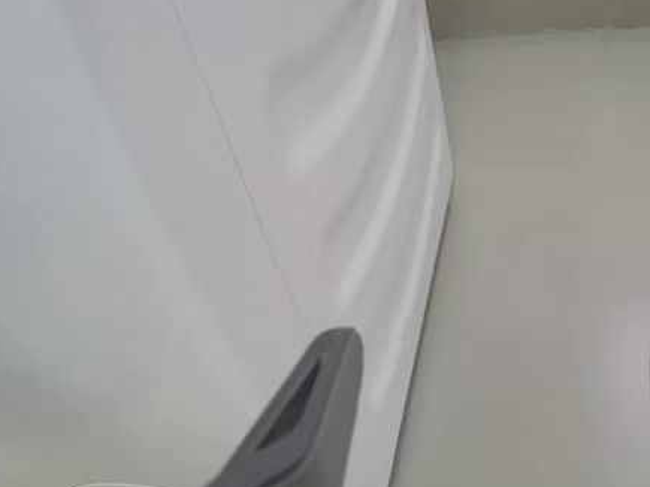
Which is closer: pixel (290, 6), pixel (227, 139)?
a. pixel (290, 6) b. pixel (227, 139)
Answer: b
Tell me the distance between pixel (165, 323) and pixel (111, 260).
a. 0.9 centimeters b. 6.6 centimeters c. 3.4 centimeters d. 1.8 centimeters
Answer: c
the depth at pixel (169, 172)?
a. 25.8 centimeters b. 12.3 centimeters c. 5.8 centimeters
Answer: a
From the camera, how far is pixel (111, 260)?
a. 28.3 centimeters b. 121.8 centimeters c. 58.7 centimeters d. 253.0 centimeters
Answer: a
